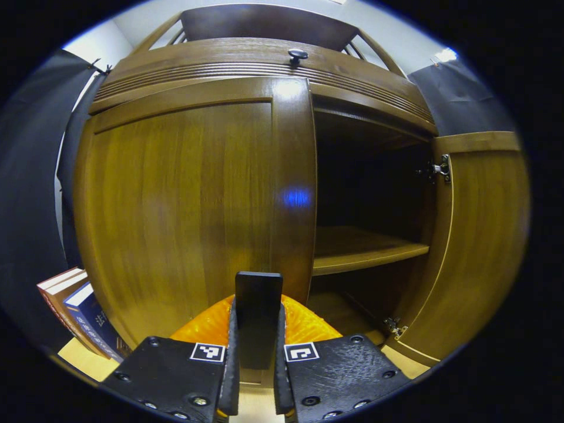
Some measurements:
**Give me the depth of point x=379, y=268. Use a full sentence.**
Point x=379, y=268 sits 409 mm from the camera.

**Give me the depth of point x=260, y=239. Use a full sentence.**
Point x=260, y=239 sits 158 mm from the camera.

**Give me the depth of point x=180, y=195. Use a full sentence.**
Point x=180, y=195 sits 149 mm from the camera.

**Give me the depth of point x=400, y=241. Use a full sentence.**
Point x=400, y=241 sits 300 mm from the camera.

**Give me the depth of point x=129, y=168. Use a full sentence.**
Point x=129, y=168 sits 141 mm from the camera.

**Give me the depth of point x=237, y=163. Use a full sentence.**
Point x=237, y=163 sits 149 mm from the camera.

